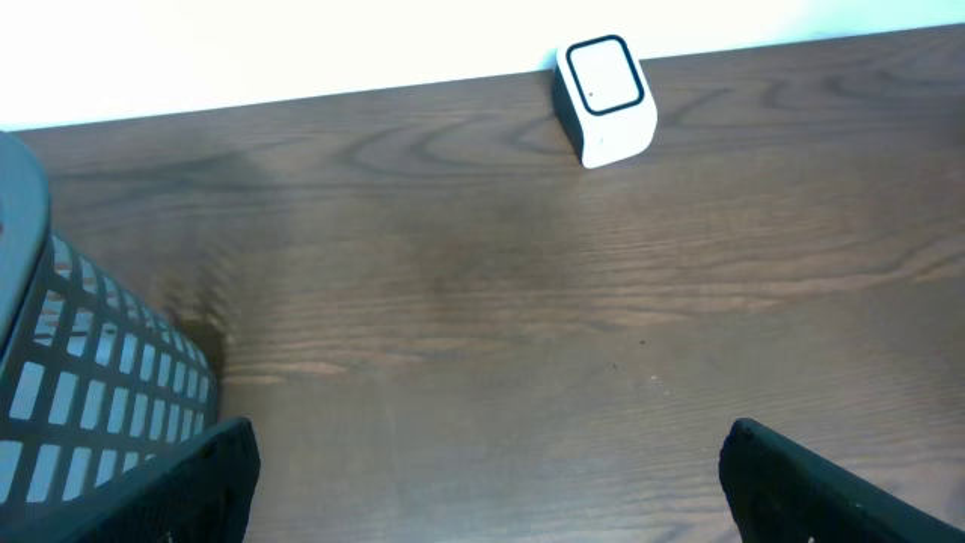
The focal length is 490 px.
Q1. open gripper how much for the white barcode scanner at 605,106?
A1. About 100 mm.

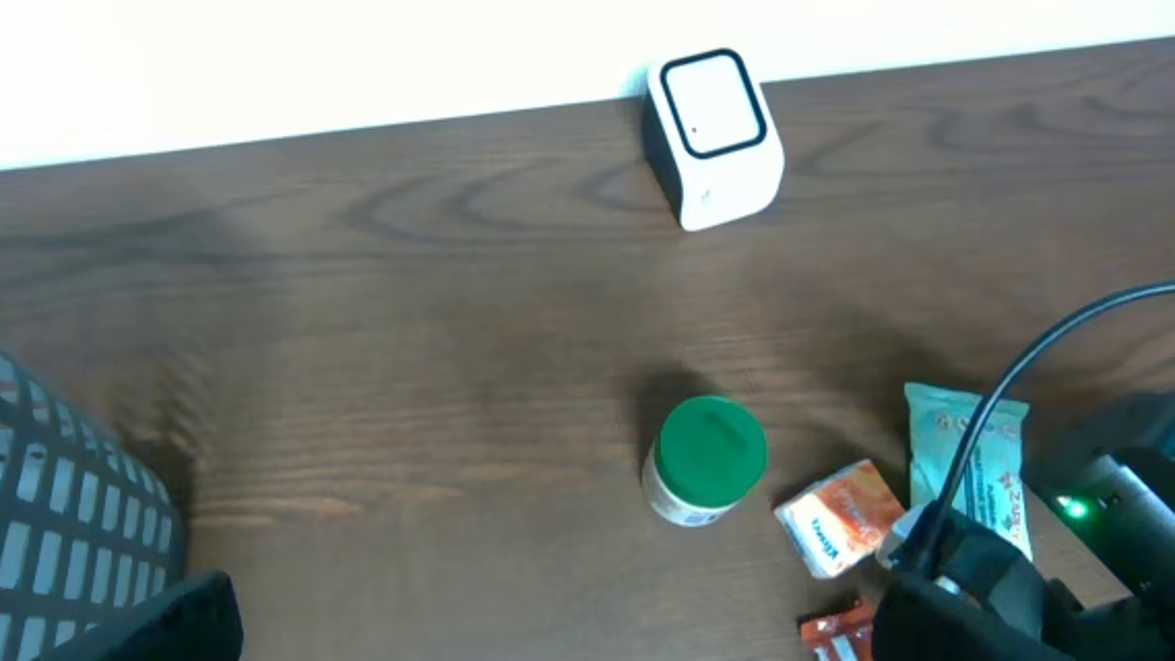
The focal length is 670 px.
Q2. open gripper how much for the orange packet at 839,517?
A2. About 73 mm.

